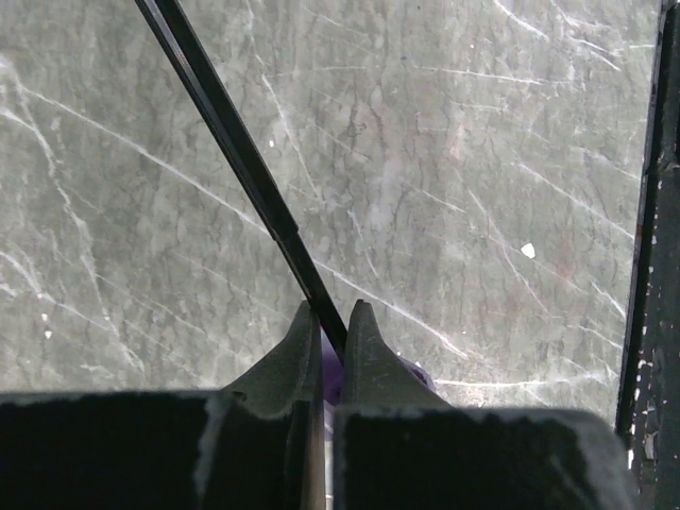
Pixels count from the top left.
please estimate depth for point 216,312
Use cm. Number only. 28.9
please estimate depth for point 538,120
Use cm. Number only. 30.6
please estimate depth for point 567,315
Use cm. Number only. 29.3
